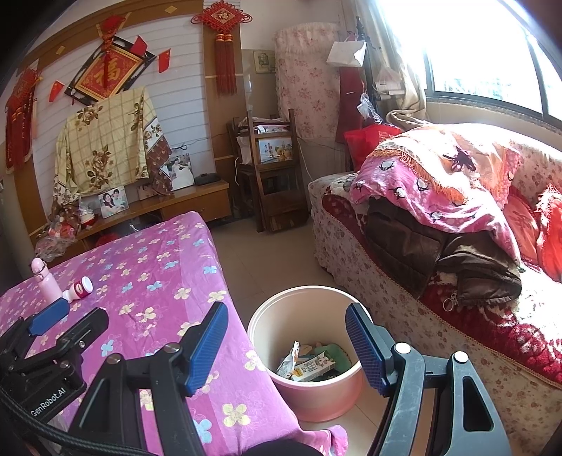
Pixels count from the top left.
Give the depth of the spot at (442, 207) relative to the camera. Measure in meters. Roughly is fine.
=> 0.52 meters
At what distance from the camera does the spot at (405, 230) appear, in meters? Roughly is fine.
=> 0.56 meters
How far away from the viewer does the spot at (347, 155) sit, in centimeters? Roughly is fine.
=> 156 centimeters
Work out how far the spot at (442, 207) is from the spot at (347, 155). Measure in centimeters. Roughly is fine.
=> 121 centimeters
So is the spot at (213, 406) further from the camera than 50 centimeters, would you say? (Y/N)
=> N
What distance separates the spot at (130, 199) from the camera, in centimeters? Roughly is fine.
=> 145 centimeters
